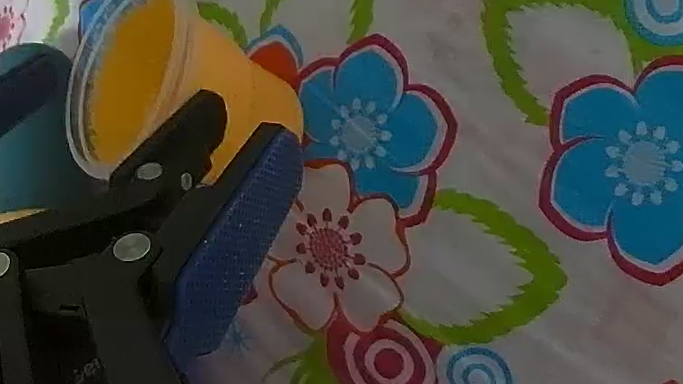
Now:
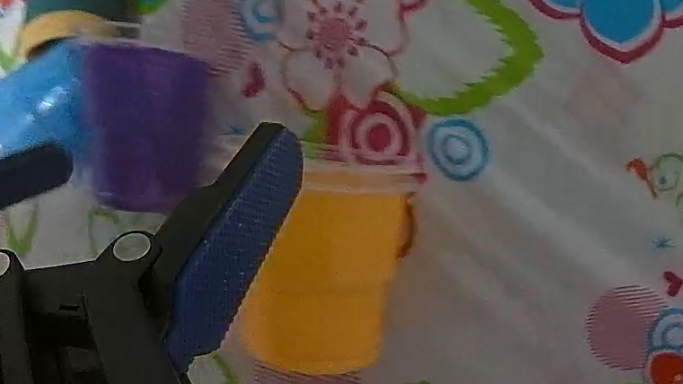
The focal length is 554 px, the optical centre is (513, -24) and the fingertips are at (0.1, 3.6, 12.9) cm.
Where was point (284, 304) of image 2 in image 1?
out of view
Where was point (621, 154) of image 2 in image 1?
[654, 376]
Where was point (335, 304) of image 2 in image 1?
out of view
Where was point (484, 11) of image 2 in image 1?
[496, 230]
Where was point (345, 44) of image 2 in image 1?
[341, 263]
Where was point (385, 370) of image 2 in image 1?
out of view
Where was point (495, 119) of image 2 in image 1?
[519, 348]
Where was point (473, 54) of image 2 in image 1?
[487, 279]
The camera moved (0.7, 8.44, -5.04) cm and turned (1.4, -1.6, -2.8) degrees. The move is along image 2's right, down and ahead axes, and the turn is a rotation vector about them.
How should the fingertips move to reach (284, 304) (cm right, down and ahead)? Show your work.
Same point in image 1: out of view, so can't triangulate
Estimated depth ~ 14.8 cm
Right of the camera ~ -7.6 cm
Down from the camera ~ 10.8 cm
From the fingertips = (right, down, depth) - fingertips = (-7.6, 10.8, 14.8) - (0.1, 3.6, 12.9) = (-7.7, 7.2, 1.9) cm
Between the fingers? no
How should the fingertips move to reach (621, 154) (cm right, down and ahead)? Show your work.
Same point in image 1: (654, 376)
Lens distortion: too large to triangulate
Estimated depth ~ 20.6 cm
Right of the camera ~ 4.2 cm
Down from the camera ~ 7.0 cm
From the fingertips = (right, down, depth) - fingertips = (4.2, 7.0, 20.6) - (0.1, 3.6, 12.9) = (4.1, 3.4, 7.7) cm
Between the fingers? no
